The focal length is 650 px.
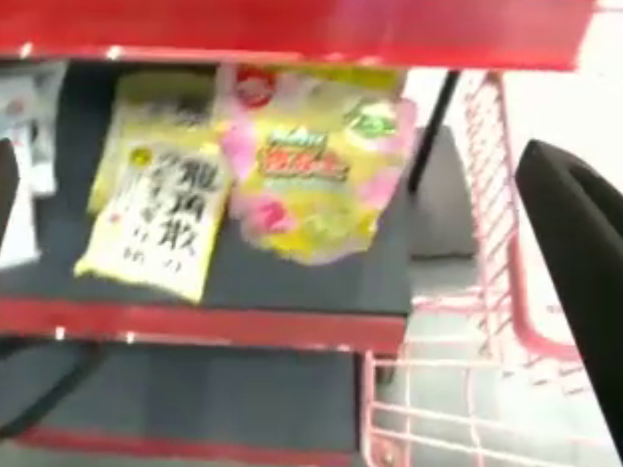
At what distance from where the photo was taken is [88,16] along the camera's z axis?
0.926ft

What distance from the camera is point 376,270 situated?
28.32 inches

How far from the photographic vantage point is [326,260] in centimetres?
71.1

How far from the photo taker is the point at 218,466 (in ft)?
3.32

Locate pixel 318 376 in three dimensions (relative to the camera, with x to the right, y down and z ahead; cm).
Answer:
(0.6, 22.3, 103.8)

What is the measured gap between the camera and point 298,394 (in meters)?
1.02

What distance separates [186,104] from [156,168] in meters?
0.09

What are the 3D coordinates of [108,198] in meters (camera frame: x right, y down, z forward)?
(-0.221, -0.037, 0.680)

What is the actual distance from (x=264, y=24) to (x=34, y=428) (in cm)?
87.1

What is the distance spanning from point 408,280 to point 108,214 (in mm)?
329

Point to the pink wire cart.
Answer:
(516, 386)

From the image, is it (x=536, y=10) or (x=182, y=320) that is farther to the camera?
(x=182, y=320)

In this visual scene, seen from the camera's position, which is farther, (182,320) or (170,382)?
(170,382)

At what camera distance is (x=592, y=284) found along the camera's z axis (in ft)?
0.36

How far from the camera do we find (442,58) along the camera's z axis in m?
0.31

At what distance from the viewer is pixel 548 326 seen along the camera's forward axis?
44.9cm

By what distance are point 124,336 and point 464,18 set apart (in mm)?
513

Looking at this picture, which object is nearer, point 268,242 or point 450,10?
point 450,10
